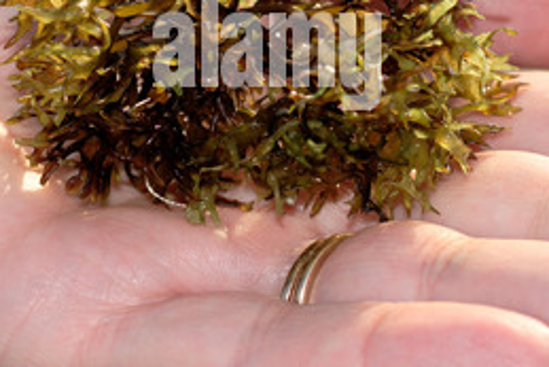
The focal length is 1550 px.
The estimated depth of the surface at x=223, y=253 from the camera is 26.2 centimeters.
The real-world distance between the gold ring at x=308, y=270 and the seaweed clump at x=297, y=18 is approximately 4.4 centimeters.
Along the camera's viewing axis, the seaweed clump at x=297, y=18 is 26.8 centimeters out.
